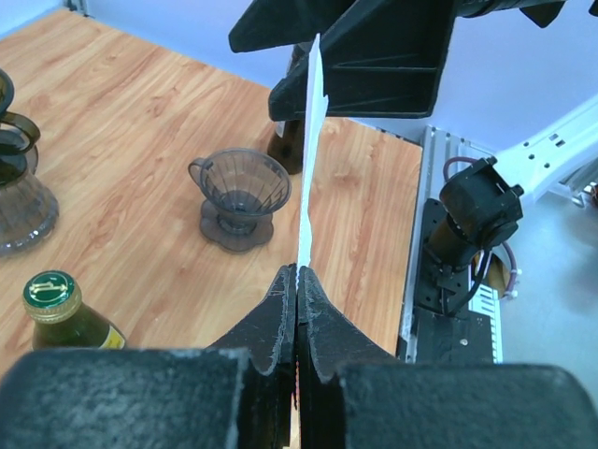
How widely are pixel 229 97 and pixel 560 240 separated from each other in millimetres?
596

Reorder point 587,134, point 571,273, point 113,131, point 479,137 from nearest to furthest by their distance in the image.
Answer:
1. point 587,134
2. point 113,131
3. point 571,273
4. point 479,137

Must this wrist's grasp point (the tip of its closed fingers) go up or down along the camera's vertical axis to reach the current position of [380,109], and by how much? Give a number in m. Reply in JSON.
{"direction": "up", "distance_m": 0.076}

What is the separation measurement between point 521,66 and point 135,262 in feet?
2.167

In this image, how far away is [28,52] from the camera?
2.076ft

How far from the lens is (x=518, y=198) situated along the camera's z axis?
43.5 centimetres

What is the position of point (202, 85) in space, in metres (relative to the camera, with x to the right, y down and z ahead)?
(-0.165, -0.236, 0.689)

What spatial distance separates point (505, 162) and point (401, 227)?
174mm

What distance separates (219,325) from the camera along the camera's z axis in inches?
16.85

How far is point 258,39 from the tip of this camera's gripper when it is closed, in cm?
17.9

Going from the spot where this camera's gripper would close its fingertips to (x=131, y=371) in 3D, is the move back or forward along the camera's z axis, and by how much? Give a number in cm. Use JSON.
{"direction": "back", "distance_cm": 11.7}

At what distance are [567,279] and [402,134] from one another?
376 mm

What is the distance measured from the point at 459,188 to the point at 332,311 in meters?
0.413

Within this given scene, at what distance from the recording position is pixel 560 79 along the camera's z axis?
0.655 metres

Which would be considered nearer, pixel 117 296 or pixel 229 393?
pixel 229 393

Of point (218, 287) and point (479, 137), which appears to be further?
point (479, 137)

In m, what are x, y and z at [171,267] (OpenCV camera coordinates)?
(-0.145, 0.049, 0.457)

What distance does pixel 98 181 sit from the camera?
1.672ft

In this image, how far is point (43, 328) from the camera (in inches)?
9.45

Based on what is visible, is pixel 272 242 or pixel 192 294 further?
pixel 272 242

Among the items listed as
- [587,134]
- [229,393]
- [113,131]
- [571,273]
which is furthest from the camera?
[571,273]

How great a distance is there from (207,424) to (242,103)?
69.5 cm

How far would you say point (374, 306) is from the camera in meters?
0.491

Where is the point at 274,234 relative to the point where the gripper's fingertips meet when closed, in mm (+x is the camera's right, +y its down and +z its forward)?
(-31, -6, 374)

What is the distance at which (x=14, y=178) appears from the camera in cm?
36.6

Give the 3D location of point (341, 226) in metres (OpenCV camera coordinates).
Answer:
(0.059, 0.003, 0.561)

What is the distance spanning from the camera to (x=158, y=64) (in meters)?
0.698
